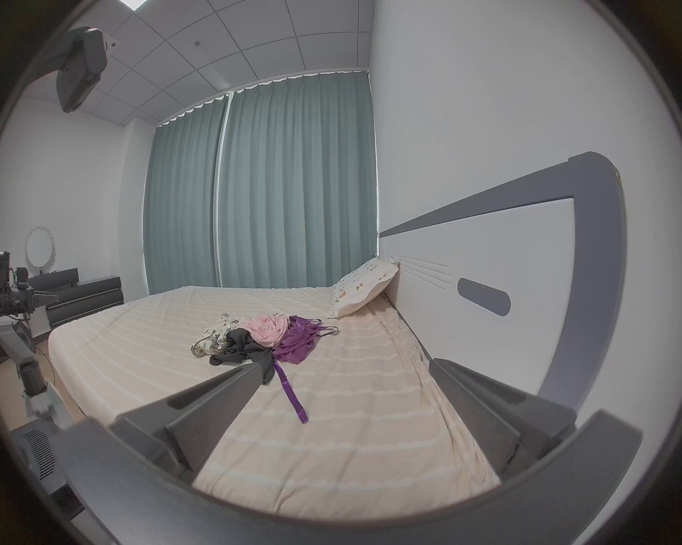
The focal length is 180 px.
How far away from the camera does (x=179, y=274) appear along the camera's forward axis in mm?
1963

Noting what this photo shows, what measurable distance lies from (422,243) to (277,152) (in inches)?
74.47

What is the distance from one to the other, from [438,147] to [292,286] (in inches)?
69.17

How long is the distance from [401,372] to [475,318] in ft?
0.914

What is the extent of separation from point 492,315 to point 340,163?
6.235ft

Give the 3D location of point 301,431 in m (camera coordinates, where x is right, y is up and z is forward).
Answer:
(-0.079, -0.317, 0.293)

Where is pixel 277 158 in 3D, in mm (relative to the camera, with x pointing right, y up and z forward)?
(-678, 1228, 1719)

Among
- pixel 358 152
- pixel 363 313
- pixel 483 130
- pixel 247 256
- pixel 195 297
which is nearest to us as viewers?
pixel 483 130

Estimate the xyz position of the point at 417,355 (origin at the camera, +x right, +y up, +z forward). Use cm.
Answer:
(24.5, -26.4, 53.1)

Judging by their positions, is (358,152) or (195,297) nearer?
(195,297)

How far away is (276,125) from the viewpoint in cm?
165.9

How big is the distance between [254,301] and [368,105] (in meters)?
2.244

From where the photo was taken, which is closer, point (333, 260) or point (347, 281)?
point (347, 281)

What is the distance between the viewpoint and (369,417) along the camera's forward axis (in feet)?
1.082

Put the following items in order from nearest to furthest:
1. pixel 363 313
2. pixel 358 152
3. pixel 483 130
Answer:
pixel 483 130 < pixel 363 313 < pixel 358 152

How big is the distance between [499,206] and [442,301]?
28.2cm

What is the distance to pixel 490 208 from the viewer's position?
0.835 ft

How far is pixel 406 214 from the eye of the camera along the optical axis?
2.571ft

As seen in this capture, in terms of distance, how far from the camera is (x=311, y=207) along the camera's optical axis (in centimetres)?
179.2

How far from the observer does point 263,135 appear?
5.511ft

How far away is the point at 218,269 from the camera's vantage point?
1917 millimetres

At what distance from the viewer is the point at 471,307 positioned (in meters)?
0.315

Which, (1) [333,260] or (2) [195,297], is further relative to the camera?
(1) [333,260]
